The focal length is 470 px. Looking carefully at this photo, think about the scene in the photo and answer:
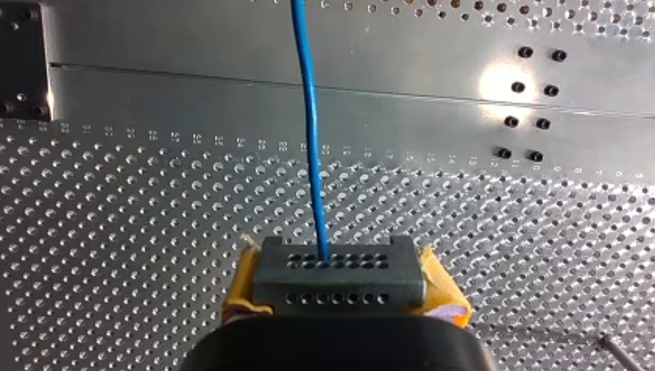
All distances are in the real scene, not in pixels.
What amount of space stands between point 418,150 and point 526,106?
0.104 meters

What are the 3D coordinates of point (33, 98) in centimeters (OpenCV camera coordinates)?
(-26.2, -7.7, 42.3)

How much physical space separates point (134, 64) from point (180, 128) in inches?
2.59

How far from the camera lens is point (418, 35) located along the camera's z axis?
41.2cm

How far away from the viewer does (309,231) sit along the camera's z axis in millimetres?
463

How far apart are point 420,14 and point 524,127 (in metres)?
0.140

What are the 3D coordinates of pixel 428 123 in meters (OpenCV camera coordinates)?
(0.093, -0.057, 0.434)

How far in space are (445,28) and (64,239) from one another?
0.411m

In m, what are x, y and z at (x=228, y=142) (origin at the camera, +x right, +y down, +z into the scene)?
(-0.092, -0.040, 0.439)

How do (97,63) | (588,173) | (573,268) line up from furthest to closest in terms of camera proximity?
(573,268), (588,173), (97,63)

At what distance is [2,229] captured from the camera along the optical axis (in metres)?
0.462

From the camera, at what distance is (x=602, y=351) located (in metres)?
0.502

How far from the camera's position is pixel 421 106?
0.429m

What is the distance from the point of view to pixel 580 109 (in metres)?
0.430

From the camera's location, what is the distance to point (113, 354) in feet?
1.647

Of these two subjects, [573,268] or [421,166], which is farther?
[573,268]

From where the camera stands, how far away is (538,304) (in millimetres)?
487

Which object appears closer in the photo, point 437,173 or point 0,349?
point 437,173

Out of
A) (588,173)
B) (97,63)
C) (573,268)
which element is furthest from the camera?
(573,268)

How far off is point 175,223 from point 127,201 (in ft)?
0.161

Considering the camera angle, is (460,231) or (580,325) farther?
(580,325)

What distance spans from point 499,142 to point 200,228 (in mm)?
298

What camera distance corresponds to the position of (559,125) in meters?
0.434
